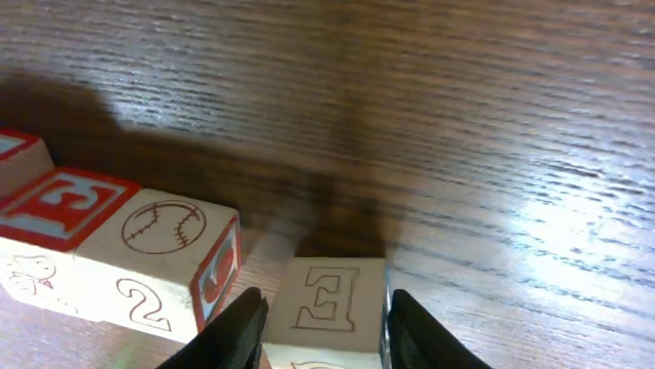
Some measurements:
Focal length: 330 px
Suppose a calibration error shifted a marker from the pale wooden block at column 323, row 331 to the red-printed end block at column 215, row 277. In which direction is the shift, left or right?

left

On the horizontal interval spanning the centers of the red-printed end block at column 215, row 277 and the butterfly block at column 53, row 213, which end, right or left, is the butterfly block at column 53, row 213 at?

left

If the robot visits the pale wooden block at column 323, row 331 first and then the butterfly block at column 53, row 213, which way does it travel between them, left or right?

left

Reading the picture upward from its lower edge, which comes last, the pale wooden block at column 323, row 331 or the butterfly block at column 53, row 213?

the butterfly block

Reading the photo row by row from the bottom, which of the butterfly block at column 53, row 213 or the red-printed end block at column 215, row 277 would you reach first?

the red-printed end block

